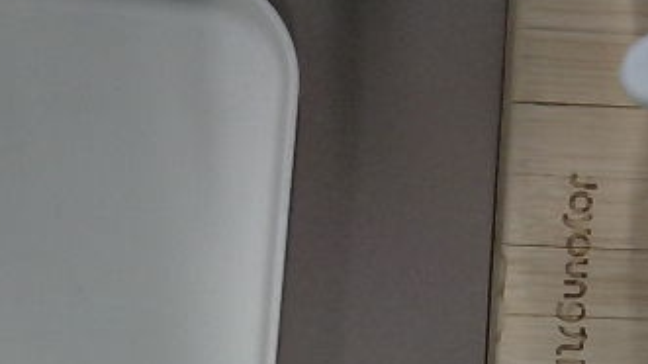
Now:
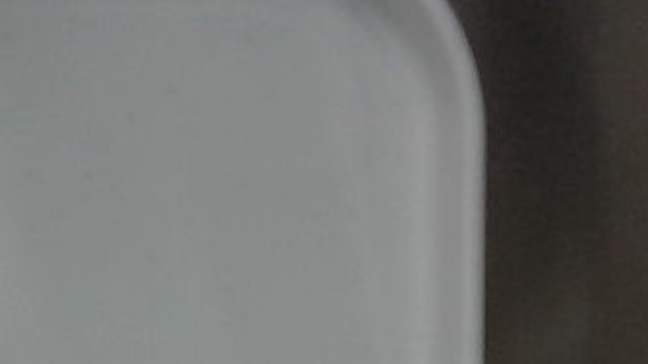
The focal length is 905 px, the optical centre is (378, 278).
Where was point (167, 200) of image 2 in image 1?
[176, 115]
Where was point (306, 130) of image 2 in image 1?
[245, 90]
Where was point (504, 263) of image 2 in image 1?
[333, 164]
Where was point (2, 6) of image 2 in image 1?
[111, 17]
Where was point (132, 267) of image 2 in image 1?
[155, 144]
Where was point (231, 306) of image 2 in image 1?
[200, 169]
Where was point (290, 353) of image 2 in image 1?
[226, 195]
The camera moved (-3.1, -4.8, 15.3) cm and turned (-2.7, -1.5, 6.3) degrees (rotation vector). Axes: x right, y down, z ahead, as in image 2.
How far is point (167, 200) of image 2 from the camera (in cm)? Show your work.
In image 1: (176, 115)
Lens distortion: small
Corrected for the turn = (176, 115) rotated by (2.7, 1.5, -6.3) degrees = (180, 94)
Parallax in y = 94 − 200 = -106 px
Pixels from centre = 94 − 278 = -184 px
Depth = (focal length × move down − pixels from centre × move ahead) ÷ parallax = (905 × (-4.8) − (-184) × 15.3) ÷ (-106) = (-4344 − (-2815.2)) ÷ (-106) = -1528.8 ÷ (-106) = 14.4 cm
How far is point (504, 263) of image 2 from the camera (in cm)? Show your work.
In image 1: (333, 164)
Lens distortion: small
Corrected for the turn = (333, 164) rotated by (2.7, 1.5, -6.3) degrees = (342, 125)
Parallax in x = 342 − 504 = -162 px
Pixels from centre = 342 − 378 = -36 px
Depth = (focal length × move right − pixels from centre × move ahead) ÷ parallax = (905 × (-3.1) − (-36) × 15.3) ÷ (-162) = (-2805.5 − (-550.8)) ÷ (-162) = -2254.7 ÷ (-162) = 13.9 cm
